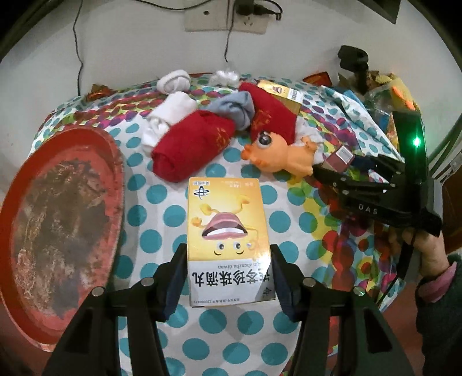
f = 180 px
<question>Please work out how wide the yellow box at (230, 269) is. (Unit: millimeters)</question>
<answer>Around 50 millimeters across.</answer>
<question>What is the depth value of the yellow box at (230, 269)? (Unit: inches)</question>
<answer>Roughly 3.8 inches.</answer>
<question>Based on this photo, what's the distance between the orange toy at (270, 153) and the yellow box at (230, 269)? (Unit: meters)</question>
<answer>0.122 meters or so.</answer>
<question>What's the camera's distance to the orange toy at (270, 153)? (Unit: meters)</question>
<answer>It's 0.172 meters away.</answer>
